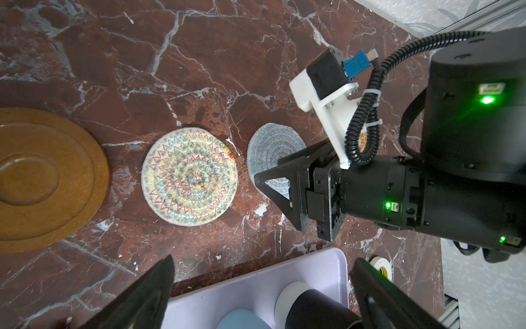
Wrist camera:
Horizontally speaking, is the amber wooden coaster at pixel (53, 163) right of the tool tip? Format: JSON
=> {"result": false}
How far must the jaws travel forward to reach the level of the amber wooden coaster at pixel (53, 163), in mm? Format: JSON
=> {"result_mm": 84}
